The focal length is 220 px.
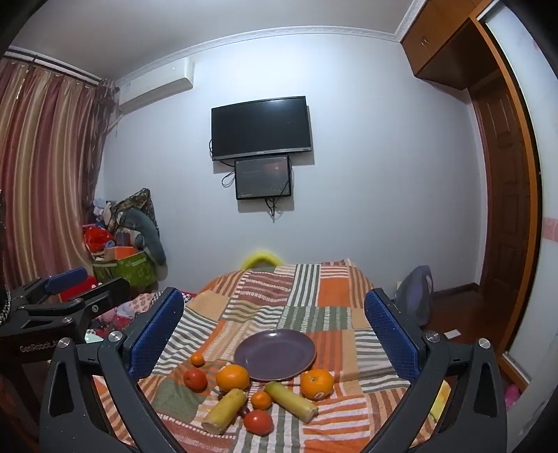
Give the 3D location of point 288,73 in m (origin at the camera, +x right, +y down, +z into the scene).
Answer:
(0.130, -1.284, 1.418)

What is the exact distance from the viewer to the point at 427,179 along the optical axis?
4.591 feet

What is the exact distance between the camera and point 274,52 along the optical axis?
4.577 ft

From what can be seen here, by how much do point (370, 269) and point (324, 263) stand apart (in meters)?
0.825

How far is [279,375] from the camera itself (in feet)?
1.258

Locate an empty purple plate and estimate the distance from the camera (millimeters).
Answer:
[276,354], 467 millimeters

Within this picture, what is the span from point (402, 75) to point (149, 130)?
93.93 inches

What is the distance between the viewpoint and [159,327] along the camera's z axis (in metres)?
0.086

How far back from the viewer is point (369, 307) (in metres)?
0.109

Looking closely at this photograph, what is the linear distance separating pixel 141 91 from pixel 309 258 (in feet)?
7.122

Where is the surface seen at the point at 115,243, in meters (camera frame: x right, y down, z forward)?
(-1.327, 0.110, 1.459)

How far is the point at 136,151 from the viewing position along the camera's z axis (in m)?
1.661

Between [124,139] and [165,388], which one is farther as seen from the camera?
[124,139]

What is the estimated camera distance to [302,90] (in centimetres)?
142.9

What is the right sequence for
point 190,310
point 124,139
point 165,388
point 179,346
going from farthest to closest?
point 124,139
point 190,310
point 179,346
point 165,388

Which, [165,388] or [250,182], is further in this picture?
[250,182]

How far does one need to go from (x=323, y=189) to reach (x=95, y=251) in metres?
1.924

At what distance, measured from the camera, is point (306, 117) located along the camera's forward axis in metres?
1.396
